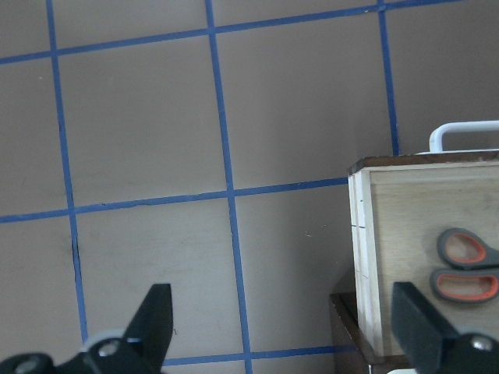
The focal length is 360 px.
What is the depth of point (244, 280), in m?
0.525
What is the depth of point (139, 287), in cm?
53.5
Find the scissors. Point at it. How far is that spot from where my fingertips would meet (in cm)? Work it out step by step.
Where the fingertips would meet: at (279, 317), depth ≈ 16.0 cm
Scissors: at (472, 282), depth ≈ 37.6 cm
Forward = object depth − fingertip depth = 37.6 − 16.0 = 21.6 cm
Right of the fingertips ≈ 21.8 cm
Down from the fingertips ≈ 4.3 cm
Straight-line distance = √(forward² + right² + down²) = √(21.6² + 21.8² + 4.3²) = 31.0 cm
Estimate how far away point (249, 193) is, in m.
0.526
